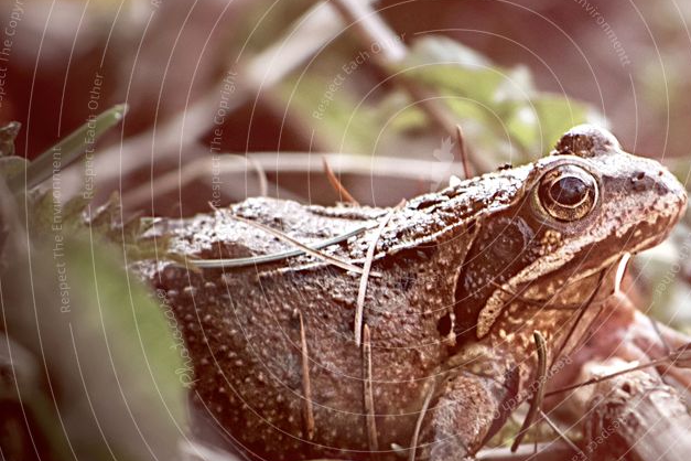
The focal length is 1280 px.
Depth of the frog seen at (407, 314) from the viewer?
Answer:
about 0.157m
